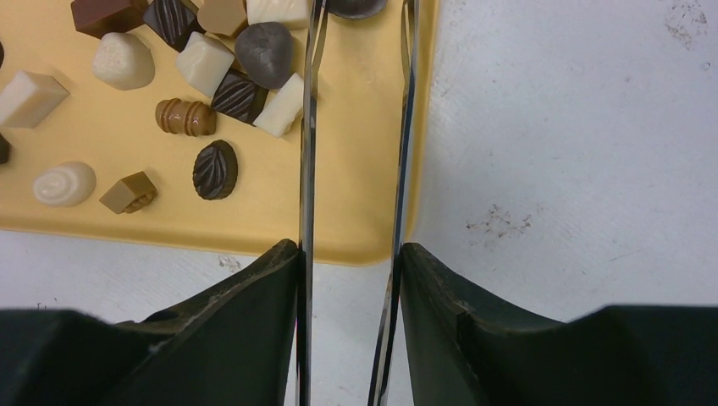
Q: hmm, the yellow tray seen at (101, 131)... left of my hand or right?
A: left
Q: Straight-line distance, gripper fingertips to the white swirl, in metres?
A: 0.195
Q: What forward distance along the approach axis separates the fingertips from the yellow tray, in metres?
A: 0.099
